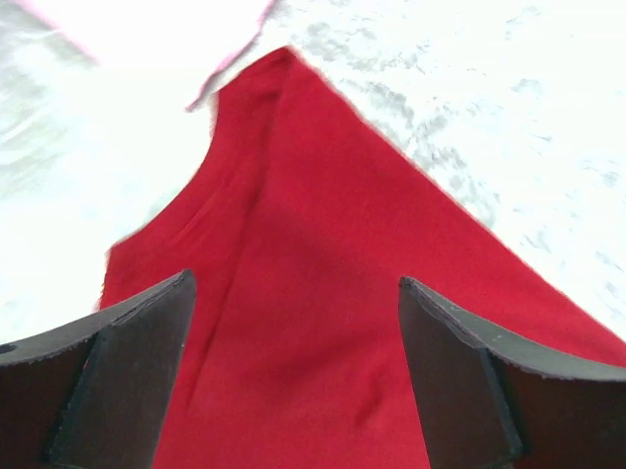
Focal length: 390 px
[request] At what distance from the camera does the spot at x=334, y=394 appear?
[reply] 13.0 in
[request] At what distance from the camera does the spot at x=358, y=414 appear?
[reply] 13.4 in
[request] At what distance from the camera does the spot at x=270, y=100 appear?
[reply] 11.4 in
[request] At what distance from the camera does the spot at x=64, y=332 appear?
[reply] 3.4 in
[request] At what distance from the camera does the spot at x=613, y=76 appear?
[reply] 14.5 in
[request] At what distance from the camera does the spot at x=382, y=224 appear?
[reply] 12.7 in
